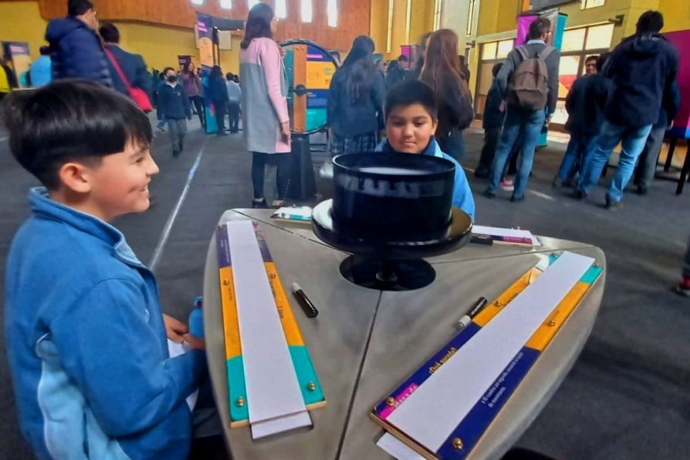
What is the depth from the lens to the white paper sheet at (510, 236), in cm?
121.0
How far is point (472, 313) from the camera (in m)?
0.80
